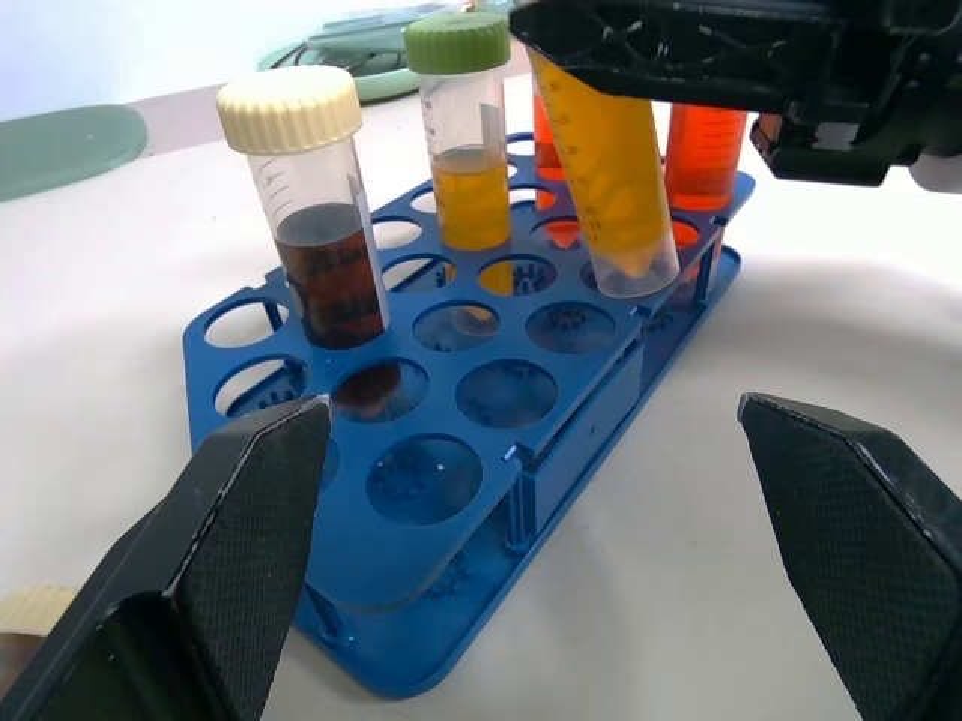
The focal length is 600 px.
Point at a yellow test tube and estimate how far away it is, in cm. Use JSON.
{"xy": [606, 141], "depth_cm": 16.7}
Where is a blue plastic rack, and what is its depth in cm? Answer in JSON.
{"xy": [499, 374], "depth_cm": 17.4}
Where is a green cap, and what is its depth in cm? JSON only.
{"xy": [456, 44], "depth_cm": 17.8}
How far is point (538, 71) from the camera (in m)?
0.16
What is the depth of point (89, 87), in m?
0.56
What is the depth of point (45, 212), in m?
0.39
